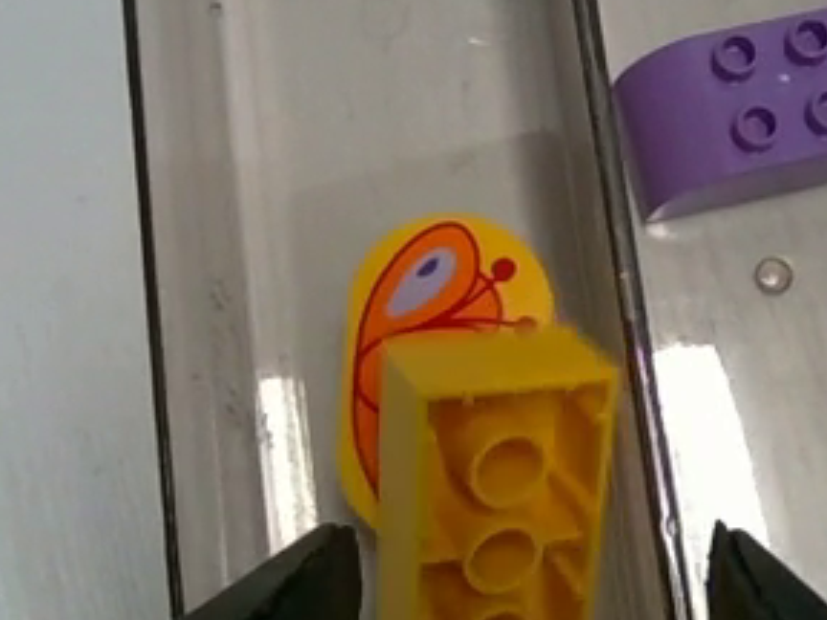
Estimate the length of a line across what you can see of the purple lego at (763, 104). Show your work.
True span ≈ 3.4 cm
Edges: (746, 27), (782, 189)
Span in pixels = √((782 - 746)² + (189 - 27)²) = 166 px
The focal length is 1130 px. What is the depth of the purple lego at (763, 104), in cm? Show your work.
Depth = focal length × true span / span in pixels = 1130 × 3.4 / 166 = 23.1 cm
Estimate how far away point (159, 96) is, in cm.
20.3
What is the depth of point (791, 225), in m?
0.25
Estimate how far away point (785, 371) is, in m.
0.25
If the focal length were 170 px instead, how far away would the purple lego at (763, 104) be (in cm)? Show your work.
Depth = focal length × true span / span in pixels = 170 × 3.4 / 166 = 3.5 cm
